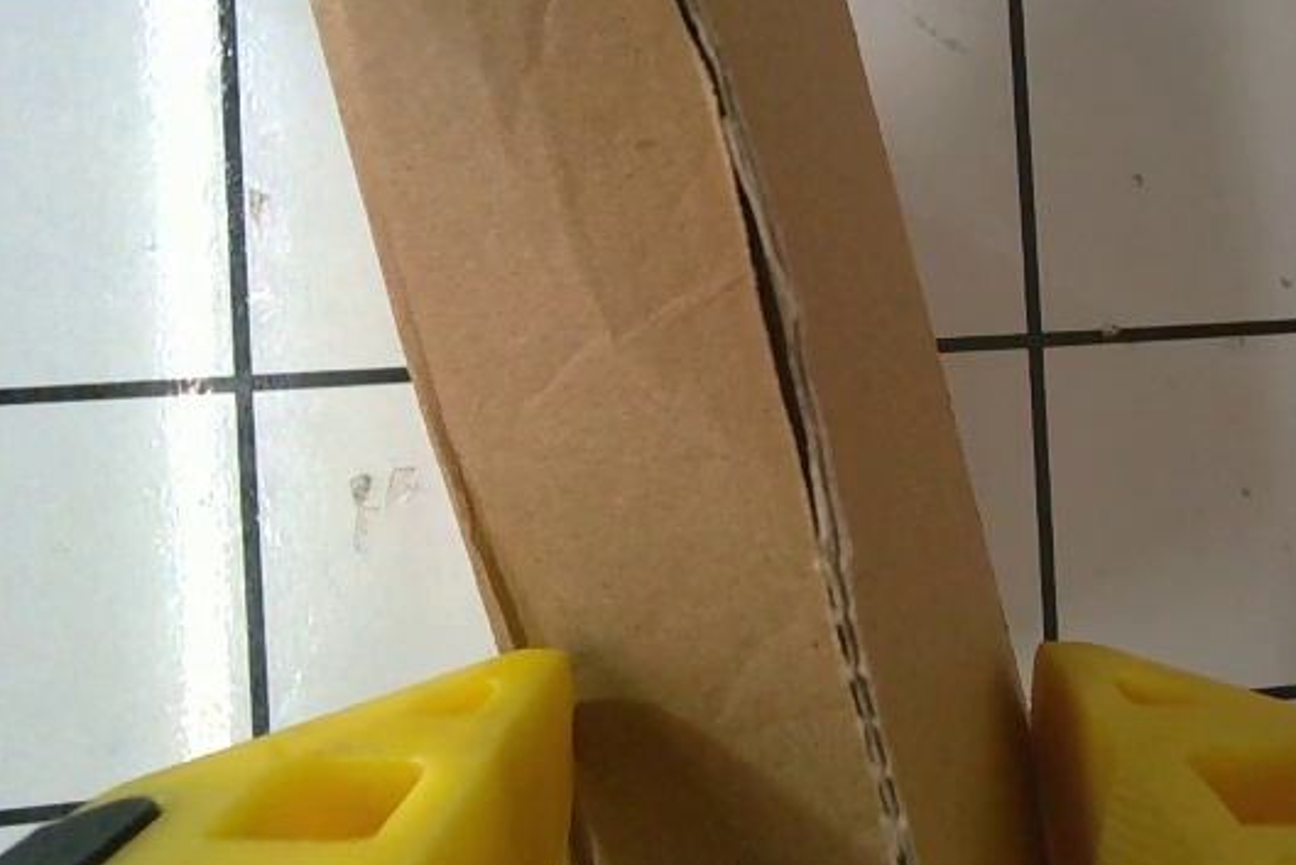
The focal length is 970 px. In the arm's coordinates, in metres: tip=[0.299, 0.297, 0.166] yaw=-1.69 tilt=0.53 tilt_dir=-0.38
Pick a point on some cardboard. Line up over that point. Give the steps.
Cardboard: at (591, 50)
Going straight down, the gripper lands at: (799, 698)
Gap right in the picture: about -0.019 m
Gap up in the picture: about 0.061 m
Picture right, in the arm's axes = (cos(yaw), sin(yaw)) = (cos(-1.69), sin(-1.69)) = (-0.119, -0.993)
Picture up, in the arm's axes = (-sin(yaw), cos(yaw)) = (0.993, -0.119)
Move = gap right * picture right + gap up * picture up = -0.019 * (-0.119, -0.993) + 0.061 * (0.993, -0.119) = (0.063, 0.012) m
Goal = tip + move = (0.299, 0.297) + (0.063, 0.012) = (0.362, 0.309) m
Distance to move = sqrt(0.063^2 + 0.012^2) = 0.064 m
Lined up to begin with (within 0.02 m)? 0.064 >= 0.02, so no
